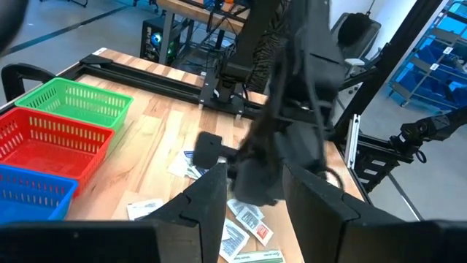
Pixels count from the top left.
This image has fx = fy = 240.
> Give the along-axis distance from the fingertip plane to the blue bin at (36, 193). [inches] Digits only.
6.3
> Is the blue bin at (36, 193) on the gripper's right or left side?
left
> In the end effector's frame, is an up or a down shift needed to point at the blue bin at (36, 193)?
down
